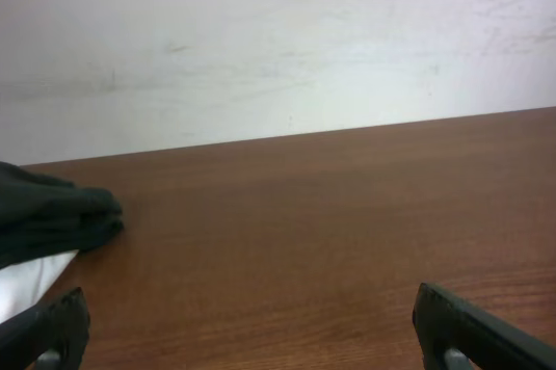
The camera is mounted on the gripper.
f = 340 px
Is the black garment at pixel x=6, y=215 left or right of the gripper, and by how much, in m? -> left 0.206 m
how far r the fingers from the white cloth at pixel x=10, y=290
(in m) -> 0.285 m
how far forward along the tool axis is the black garment at pixel x=6, y=215 relative to the finger tips
(in m) -> 0.168 m
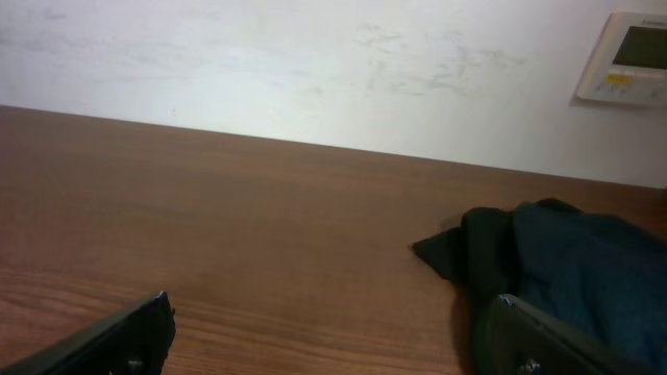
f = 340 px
Is the dark garment at pixel x=568, y=258 left or right of the gripper, and by how much, in m? -> right 0.215 m
how far forward along the tool axis is the dark garment at pixel x=568, y=258 relative to the finger tips
(in m) -> 0.179 m
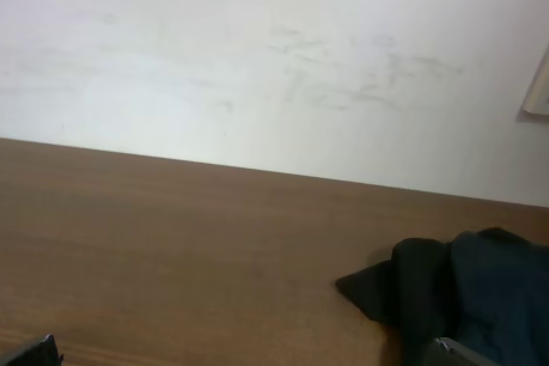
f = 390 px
Is the black garment at pixel x=525, y=300 left or right of the gripper, and by how much, in m? -> right 0.222 m
how far forward along the tool axis is the black garment at pixel x=525, y=300 relative to the finger tips
(in m) -> 0.176 m
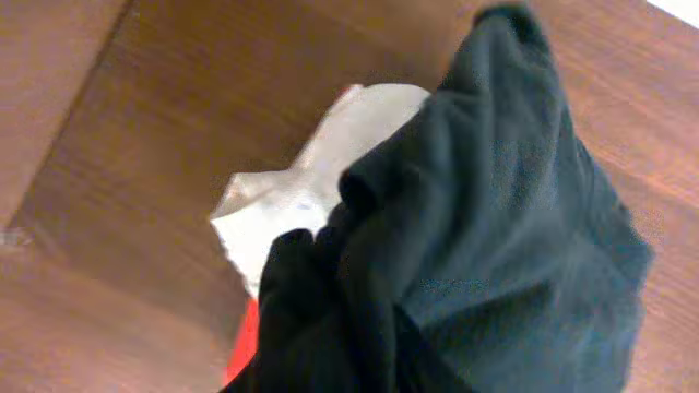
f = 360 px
Is the white cloth at pixel x=275, y=202 left or right of the gripper, and by how much, in m? -> left 0.046 m
how far forward along the tool axis is the white cloth at pixel x=275, y=202 relative to the finger tips
(in m) -> 0.127 m
